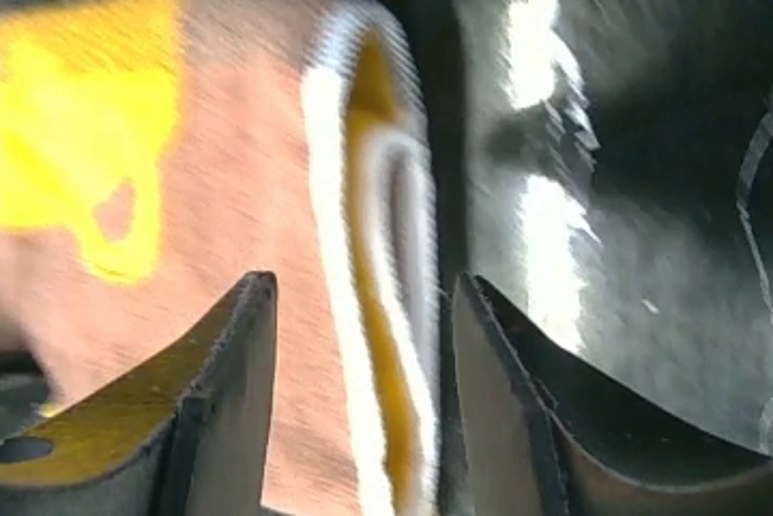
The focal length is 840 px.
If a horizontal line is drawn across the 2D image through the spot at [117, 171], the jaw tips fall below it.
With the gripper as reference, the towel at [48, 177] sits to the left.
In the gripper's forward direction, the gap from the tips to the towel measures 67 mm.
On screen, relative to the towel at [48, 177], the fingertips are lower.
